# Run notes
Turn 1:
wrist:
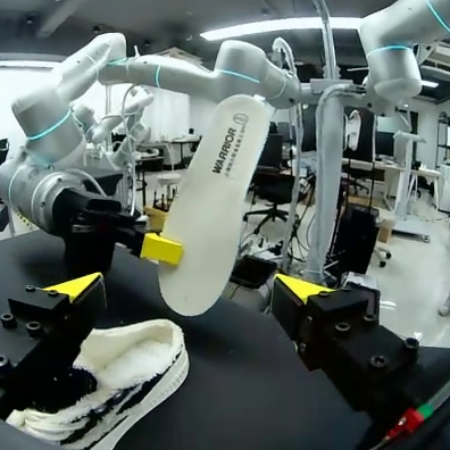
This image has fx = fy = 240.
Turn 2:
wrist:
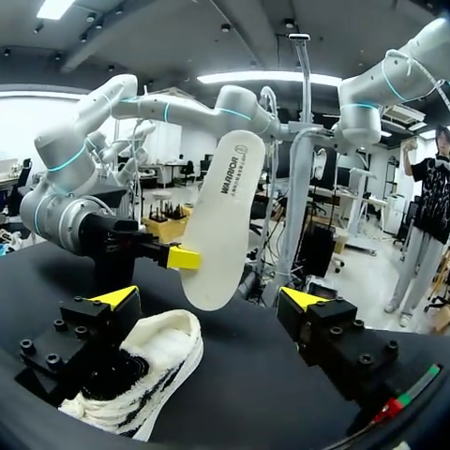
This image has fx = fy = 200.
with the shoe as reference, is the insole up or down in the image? Up.
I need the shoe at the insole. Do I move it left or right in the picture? Right.
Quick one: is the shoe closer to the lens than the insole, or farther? Closer.
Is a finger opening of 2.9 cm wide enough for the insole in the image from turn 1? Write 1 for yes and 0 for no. 0
